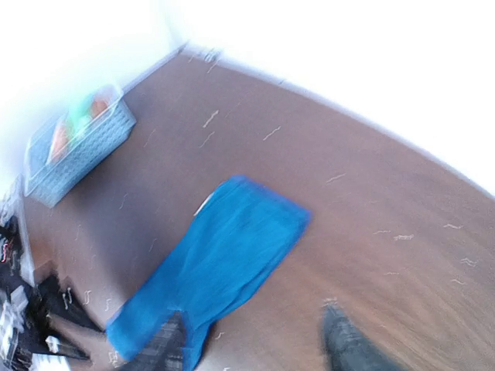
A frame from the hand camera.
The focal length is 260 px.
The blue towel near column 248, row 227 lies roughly 28.6 centimeters from the fingertips.
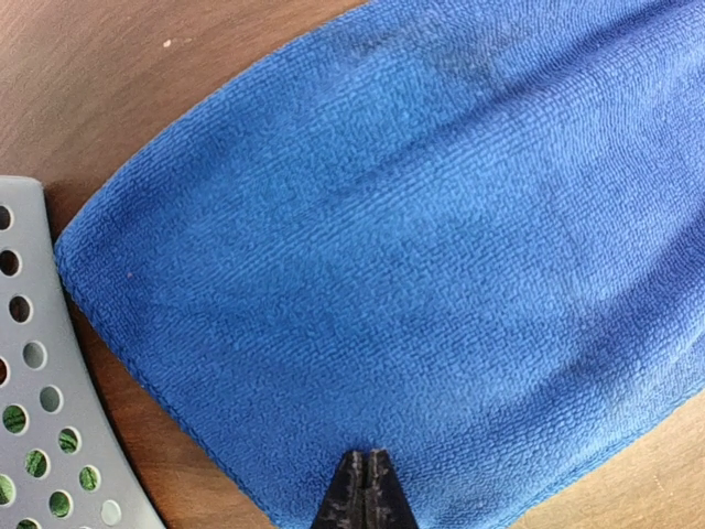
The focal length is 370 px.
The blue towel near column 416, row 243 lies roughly 6.2 centimeters from the fingertips.
